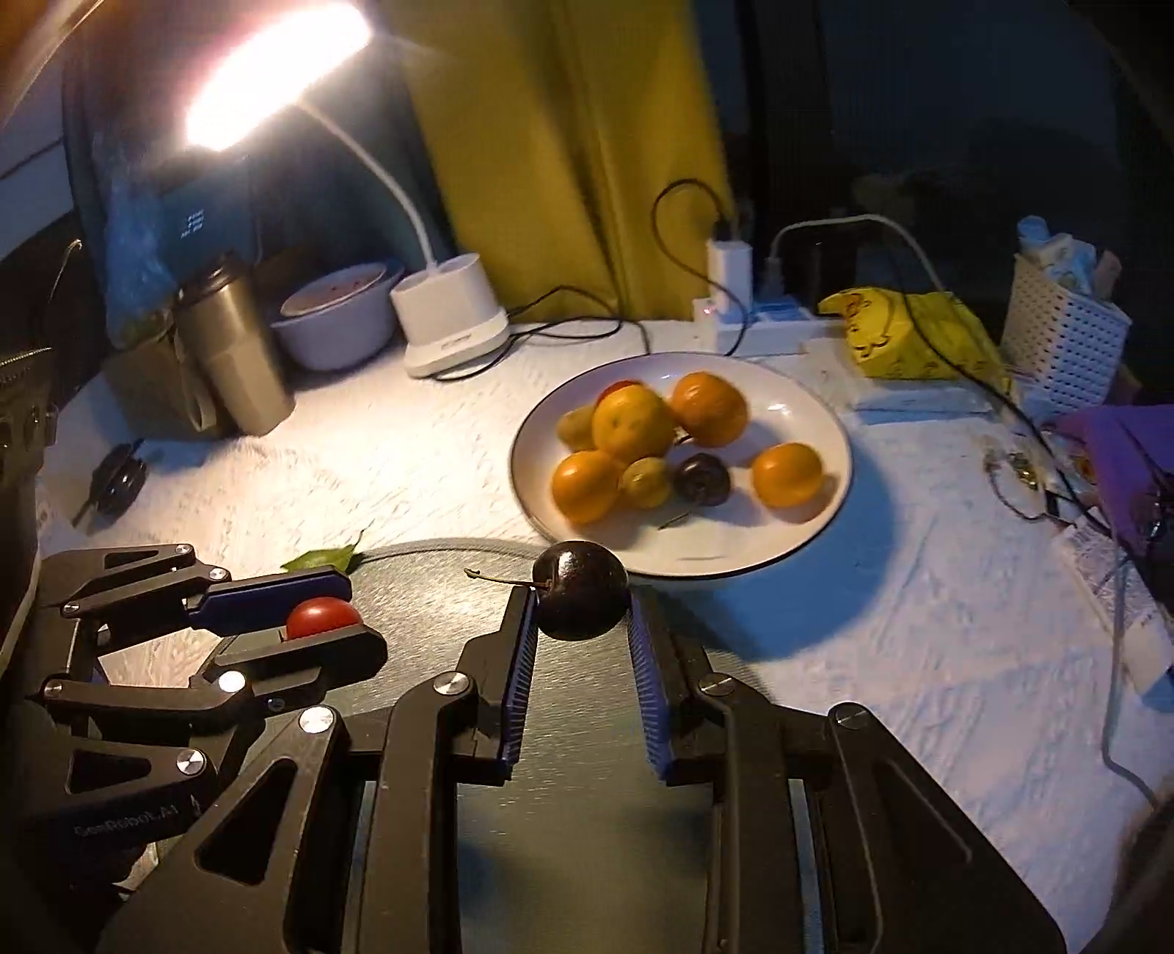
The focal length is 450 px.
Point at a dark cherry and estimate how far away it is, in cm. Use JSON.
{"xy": [580, 599], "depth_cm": 11.1}
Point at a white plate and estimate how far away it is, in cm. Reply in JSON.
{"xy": [800, 397], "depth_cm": 24.1}
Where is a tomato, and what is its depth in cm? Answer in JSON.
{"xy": [321, 617], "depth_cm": 11.6}
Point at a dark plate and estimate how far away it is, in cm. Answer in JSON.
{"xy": [588, 771], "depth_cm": 13.8}
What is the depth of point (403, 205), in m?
0.328
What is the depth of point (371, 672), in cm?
11.4
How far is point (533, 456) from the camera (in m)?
0.244
